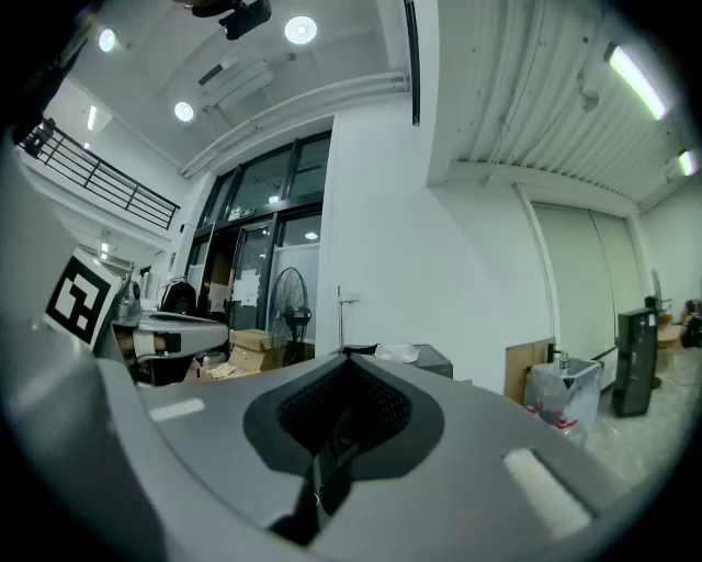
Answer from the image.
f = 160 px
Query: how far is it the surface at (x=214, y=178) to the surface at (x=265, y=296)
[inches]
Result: 157.7 inches
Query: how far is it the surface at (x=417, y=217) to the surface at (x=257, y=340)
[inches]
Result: 75.7 inches
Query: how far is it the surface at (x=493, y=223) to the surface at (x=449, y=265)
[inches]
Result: 26.5 inches
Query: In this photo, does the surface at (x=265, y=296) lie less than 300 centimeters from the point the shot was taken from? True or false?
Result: true
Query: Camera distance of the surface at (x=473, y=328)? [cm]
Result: 115.0 centimeters
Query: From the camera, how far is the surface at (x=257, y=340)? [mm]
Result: 1385 millimeters
